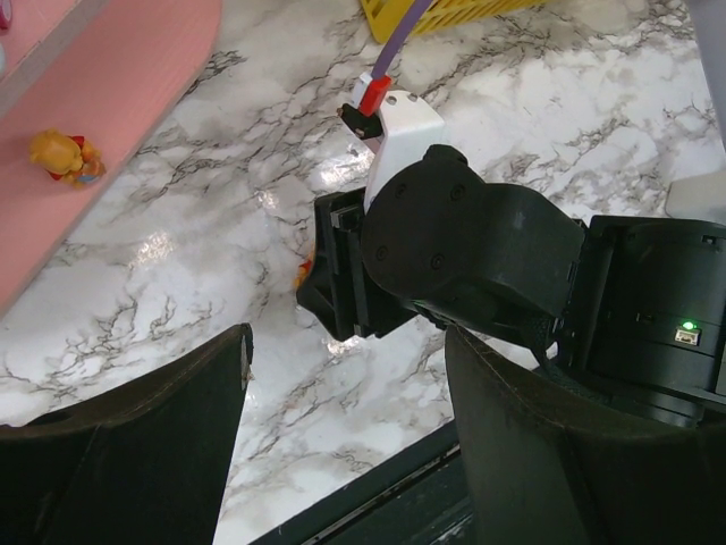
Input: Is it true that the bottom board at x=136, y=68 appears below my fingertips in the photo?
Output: No.
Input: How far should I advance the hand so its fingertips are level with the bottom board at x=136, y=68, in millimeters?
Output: 236 mm.
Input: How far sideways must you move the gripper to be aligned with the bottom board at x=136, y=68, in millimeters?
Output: Left 158 mm.
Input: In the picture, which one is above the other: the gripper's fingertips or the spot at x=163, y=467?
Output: The gripper's fingertips.
